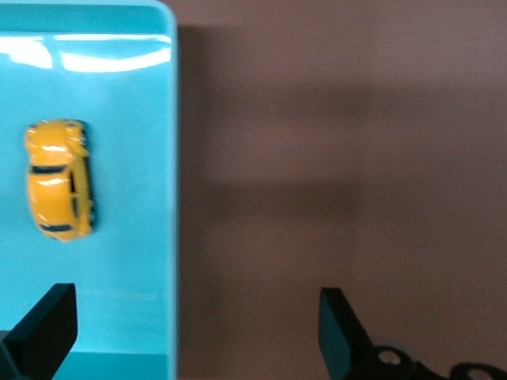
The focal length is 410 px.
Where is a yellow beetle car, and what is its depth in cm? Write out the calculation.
Location: (59, 193)
Edges: (52, 120), (65, 241)
Size in the image = √((65 - 52)² + (241 - 120)²) = 122 px
Actual size ≈ 9.9 cm
Distance from the camera = focal length × actual size / size in the image = 410 × 9.9 / 122 = 33.3 cm
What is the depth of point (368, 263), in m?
0.377
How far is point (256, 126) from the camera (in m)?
0.356
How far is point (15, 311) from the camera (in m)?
0.385
